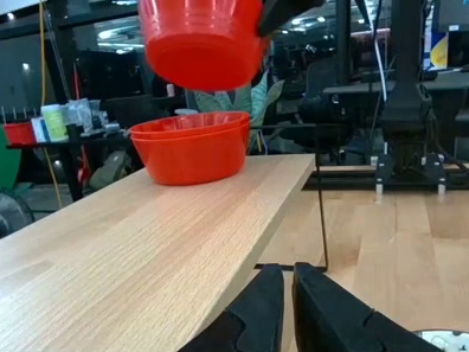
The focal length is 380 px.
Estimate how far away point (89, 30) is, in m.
3.526
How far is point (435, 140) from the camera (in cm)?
68.9
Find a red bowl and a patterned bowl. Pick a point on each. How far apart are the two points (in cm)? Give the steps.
Red bowl: at (193, 159), depth ≈ 35.4 cm
Patterned bowl: at (464, 345), depth ≈ 27.1 cm
Difference across the image ≈ 25.1 cm
Depth difference = 35.4 − 27.1 = 8.3 cm
Total distance = √(difference across the image² + depth difference²) = √(25.1² + 8.3²) = 26.4 cm
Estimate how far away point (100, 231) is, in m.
0.287
